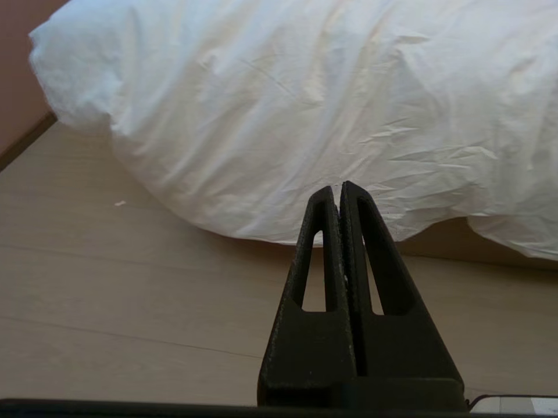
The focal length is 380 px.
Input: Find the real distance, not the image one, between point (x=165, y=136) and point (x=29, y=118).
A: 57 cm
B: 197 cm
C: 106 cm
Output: C
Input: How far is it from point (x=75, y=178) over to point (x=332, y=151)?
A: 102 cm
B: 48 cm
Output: A
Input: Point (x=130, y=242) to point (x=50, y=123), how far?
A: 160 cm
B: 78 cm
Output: B
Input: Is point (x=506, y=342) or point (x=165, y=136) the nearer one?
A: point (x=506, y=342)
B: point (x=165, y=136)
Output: B
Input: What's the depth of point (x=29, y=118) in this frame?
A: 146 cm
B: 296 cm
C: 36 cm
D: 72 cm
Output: A
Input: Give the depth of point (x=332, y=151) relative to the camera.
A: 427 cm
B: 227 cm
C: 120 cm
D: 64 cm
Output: D
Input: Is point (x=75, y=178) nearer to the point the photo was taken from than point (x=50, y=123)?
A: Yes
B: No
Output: A
